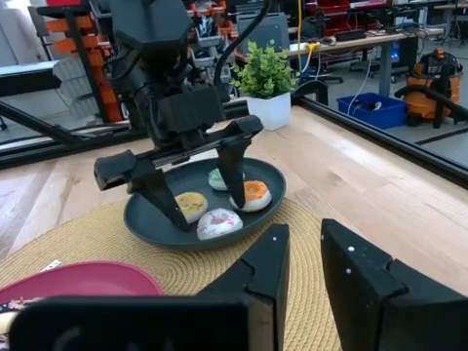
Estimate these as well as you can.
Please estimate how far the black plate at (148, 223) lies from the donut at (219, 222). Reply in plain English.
roughly 9.4 cm

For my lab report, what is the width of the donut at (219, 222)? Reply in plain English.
Around 4.5 cm, I'd say.

